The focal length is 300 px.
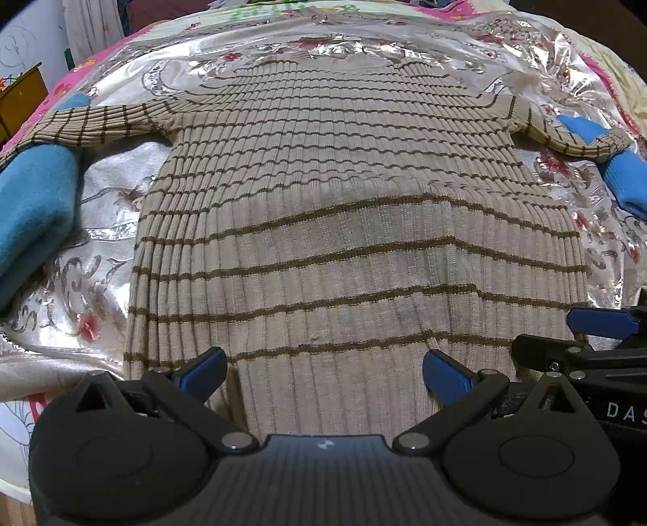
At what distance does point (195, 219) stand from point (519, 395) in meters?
0.209

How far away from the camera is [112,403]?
6.3cm

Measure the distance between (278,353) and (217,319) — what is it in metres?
0.042

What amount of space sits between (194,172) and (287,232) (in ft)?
0.402

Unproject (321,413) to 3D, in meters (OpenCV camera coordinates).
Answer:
(-0.002, 0.066, 0.142)

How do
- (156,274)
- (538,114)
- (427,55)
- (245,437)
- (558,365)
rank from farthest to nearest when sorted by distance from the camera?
(427,55)
(538,114)
(156,274)
(558,365)
(245,437)

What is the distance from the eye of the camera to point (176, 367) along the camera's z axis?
14.9 centimetres

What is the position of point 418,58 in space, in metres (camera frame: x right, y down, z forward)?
(0.164, -0.395, 0.407)

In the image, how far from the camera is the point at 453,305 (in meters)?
0.155

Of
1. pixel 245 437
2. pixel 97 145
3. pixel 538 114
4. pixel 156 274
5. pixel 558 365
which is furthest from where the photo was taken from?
pixel 538 114

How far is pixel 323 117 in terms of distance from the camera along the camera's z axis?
273 mm

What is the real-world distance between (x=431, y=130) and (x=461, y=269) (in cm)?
18.8

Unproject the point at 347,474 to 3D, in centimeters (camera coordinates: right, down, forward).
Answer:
(0.4, 3.7, 5.0)

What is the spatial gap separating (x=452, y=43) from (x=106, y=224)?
2.532 feet

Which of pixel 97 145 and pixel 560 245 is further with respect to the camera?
pixel 97 145

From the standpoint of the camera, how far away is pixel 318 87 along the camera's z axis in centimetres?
30.7

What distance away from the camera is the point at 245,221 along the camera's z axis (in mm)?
185

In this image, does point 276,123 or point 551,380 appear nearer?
point 551,380

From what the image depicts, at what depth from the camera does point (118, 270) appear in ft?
0.586

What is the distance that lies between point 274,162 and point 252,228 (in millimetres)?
73

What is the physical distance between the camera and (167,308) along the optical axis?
0.536 ft

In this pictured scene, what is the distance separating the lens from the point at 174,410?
6.8 cm

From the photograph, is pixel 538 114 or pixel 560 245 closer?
pixel 560 245
